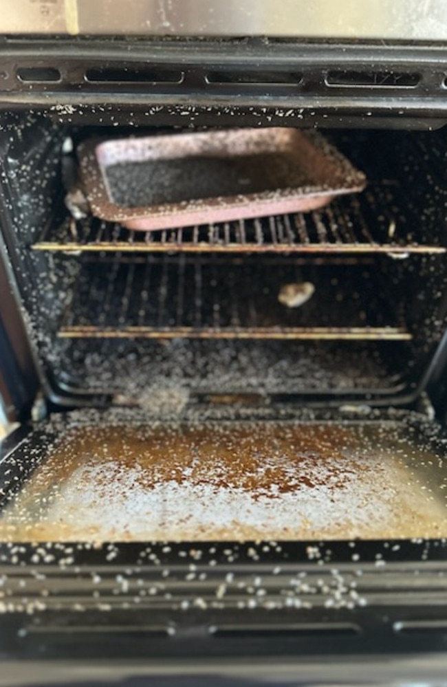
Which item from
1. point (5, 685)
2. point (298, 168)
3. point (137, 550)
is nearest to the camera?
point (5, 685)

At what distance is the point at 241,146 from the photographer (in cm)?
128

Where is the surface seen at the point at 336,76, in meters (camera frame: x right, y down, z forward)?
(0.14, -0.33, 0.75)

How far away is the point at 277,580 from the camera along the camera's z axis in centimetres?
68

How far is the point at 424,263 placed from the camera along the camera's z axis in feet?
3.53

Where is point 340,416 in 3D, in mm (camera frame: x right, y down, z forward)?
(210, 130, 1079)

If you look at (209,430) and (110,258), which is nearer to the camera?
(209,430)

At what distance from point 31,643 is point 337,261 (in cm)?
108

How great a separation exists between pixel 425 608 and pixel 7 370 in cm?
74

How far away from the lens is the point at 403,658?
0.61m

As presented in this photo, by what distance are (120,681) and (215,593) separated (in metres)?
0.13

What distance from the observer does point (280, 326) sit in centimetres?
129

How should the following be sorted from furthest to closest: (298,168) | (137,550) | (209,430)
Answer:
(298,168), (209,430), (137,550)

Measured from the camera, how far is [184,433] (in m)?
0.99

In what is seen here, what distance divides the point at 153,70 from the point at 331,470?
57 centimetres

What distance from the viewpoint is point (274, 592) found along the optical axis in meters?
0.67

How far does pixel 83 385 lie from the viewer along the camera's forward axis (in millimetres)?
1167

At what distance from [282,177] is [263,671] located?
0.88m

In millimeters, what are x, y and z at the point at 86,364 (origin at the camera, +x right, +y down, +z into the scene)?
(-284, 44, 1251)

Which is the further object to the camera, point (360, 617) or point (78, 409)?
point (78, 409)

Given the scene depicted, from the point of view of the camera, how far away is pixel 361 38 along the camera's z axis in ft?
2.32

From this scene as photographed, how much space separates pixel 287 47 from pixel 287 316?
681mm
